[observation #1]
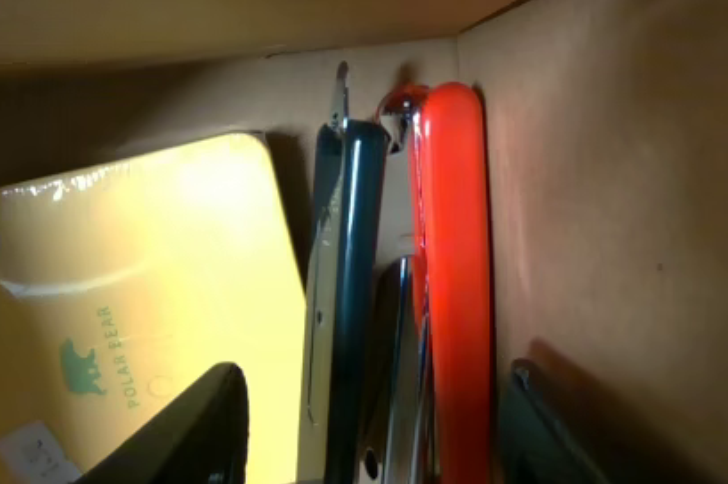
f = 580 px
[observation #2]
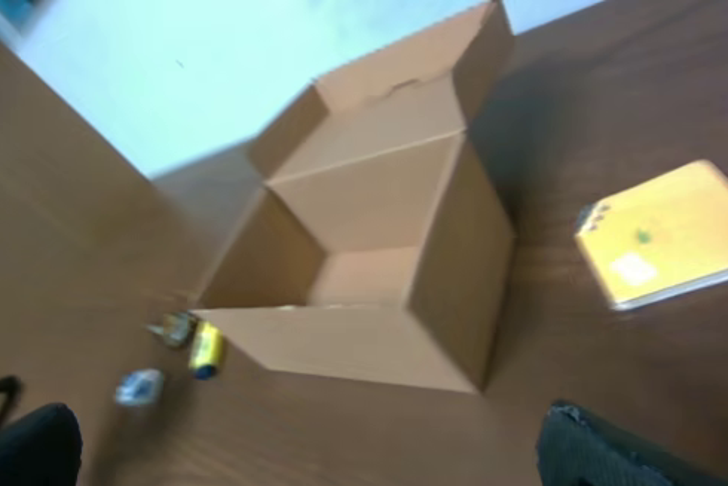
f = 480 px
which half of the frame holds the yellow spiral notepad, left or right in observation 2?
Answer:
right
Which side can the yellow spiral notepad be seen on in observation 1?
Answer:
left
